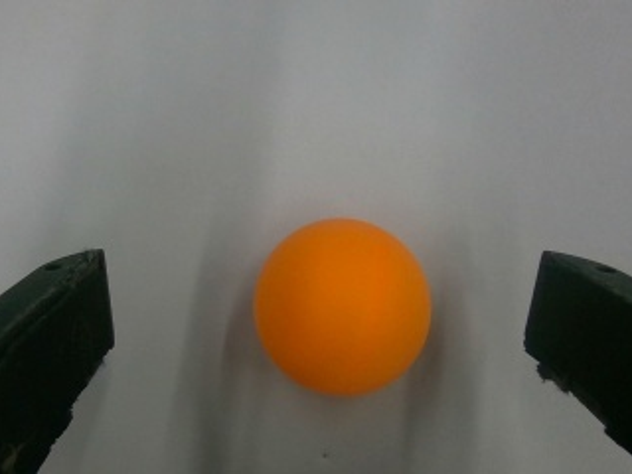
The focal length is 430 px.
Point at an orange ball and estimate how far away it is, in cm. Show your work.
Pixel: (342, 301)
Endpoints: (253, 307), (429, 307)
Span in the image = 429 - 253 = 176 px
Actual span ≈ 4.0 cm
Distance = focal length × actual span / span in the image = 430 × 4.0 / 176 = 9.8 cm
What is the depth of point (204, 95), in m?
0.14
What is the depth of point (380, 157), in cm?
13.4
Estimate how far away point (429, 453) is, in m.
0.12
